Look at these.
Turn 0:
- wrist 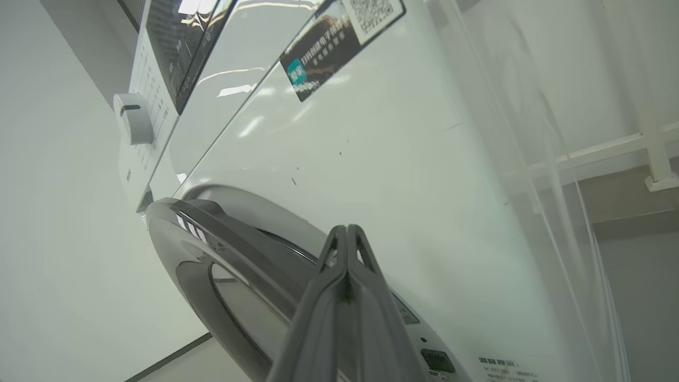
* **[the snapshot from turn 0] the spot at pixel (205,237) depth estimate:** 16.4 centimetres
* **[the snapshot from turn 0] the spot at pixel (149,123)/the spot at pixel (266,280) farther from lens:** the spot at pixel (149,123)
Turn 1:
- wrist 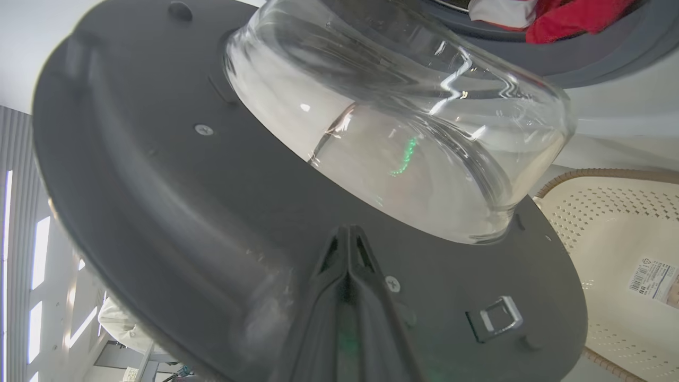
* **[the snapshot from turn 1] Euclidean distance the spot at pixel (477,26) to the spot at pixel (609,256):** 41.9 centimetres
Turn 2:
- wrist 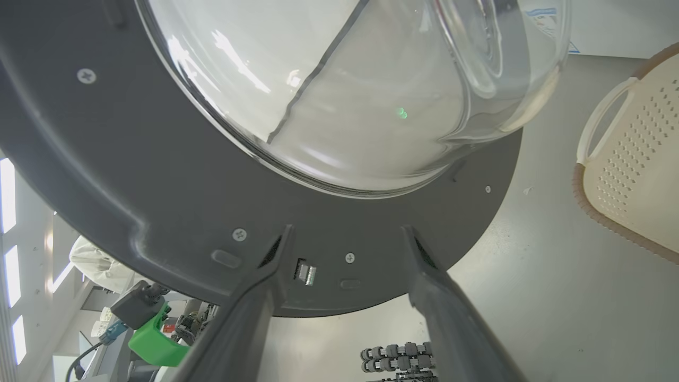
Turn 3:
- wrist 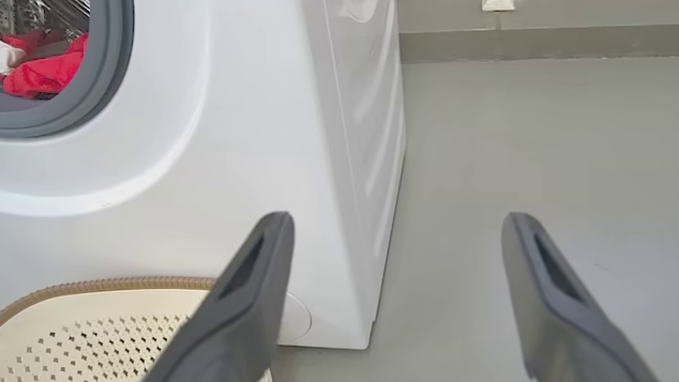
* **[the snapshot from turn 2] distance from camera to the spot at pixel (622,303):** 33.4 centimetres
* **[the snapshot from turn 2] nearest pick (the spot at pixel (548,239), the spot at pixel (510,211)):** the spot at pixel (548,239)
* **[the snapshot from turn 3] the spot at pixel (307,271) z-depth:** 49.8 centimetres
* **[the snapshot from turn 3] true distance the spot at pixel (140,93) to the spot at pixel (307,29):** 16.2 centimetres
